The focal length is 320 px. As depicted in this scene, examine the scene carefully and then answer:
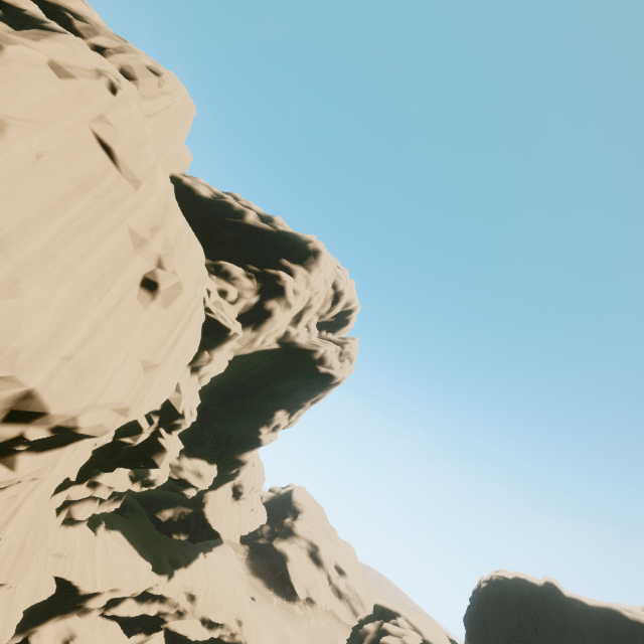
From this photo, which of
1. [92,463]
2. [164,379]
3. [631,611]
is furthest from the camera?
[631,611]

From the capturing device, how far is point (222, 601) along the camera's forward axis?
41125 mm

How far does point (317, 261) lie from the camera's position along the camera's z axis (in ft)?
107

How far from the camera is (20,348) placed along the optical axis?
729 cm

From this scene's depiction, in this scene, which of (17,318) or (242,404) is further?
(242,404)

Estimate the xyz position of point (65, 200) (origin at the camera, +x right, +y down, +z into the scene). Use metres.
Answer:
(-6.86, -3.25, 8.62)

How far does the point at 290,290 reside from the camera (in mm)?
29219

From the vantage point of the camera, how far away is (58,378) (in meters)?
8.27

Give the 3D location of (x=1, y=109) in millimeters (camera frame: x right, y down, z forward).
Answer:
(-7119, -4727, 7152)

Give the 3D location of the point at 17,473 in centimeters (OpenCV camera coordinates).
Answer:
(-834, 415, 882)

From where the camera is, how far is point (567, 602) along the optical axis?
4000 cm

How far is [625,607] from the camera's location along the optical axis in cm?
3572

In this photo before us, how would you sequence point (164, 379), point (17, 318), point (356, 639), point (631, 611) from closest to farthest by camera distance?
point (17, 318), point (164, 379), point (631, 611), point (356, 639)

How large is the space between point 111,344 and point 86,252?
110 inches

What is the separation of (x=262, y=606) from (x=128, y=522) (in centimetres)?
4452

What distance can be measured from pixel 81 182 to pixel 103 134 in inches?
73.5

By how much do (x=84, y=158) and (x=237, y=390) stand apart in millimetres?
29150

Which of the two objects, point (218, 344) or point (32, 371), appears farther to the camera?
point (218, 344)

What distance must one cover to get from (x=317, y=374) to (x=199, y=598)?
30.4 metres

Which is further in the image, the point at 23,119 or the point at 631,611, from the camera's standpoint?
the point at 631,611

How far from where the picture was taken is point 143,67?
58.2 feet

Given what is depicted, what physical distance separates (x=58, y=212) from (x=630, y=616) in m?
58.8

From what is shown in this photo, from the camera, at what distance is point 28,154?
7.68 meters
